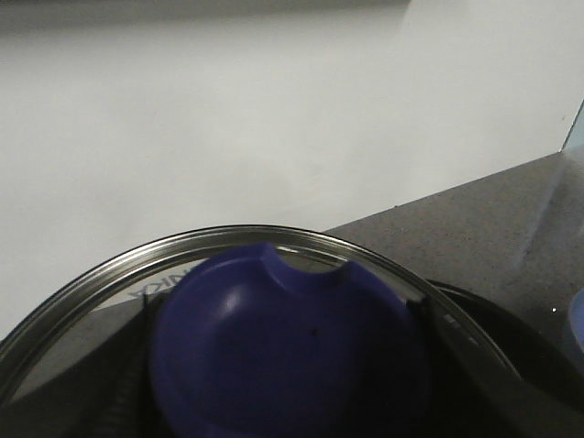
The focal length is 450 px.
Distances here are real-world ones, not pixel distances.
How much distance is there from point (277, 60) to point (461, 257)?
30.9 centimetres

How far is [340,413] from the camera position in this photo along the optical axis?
9.0cm

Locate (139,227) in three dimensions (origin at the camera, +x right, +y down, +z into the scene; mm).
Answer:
(-136, 8, 405)

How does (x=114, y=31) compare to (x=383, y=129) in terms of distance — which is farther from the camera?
(x=383, y=129)

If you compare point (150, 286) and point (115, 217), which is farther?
point (115, 217)

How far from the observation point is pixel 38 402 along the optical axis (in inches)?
2.58

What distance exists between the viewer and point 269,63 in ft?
1.253

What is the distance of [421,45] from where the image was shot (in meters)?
0.465

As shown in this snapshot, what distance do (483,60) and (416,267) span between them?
0.844 feet

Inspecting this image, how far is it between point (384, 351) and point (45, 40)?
0.974ft

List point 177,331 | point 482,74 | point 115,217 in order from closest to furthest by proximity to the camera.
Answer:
point 177,331, point 115,217, point 482,74

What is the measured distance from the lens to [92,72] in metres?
0.313

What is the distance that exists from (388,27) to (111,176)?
0.288 meters

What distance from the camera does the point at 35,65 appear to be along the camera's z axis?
0.960ft

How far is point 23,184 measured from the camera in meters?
0.331

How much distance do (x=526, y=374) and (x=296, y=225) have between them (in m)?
0.284

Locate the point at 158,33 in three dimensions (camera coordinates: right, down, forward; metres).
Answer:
(-0.096, -0.133, 0.321)

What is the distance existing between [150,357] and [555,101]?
740 millimetres

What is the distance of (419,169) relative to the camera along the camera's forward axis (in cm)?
58.2

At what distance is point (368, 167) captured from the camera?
52.7cm

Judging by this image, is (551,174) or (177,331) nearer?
(177,331)

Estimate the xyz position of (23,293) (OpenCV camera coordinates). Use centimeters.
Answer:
(-22.3, 6.2, 38.2)

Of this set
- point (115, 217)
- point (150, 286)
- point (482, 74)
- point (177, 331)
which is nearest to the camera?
point (177, 331)
